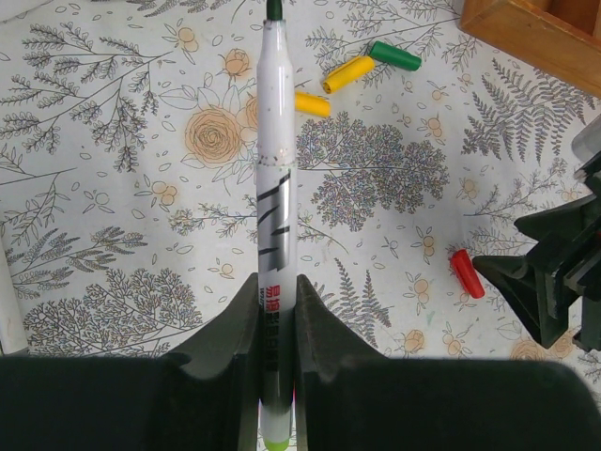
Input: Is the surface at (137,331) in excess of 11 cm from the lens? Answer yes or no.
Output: yes
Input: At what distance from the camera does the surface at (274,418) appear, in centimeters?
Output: roughly 10.6 cm
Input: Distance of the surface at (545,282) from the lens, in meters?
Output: roughly 0.215 m
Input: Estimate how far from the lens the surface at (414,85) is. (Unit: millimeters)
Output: roughly 329 mm
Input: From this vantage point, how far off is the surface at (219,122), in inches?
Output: roughly 11.1 in
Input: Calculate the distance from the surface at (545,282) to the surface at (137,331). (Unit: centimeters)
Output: roughly 24.5 cm
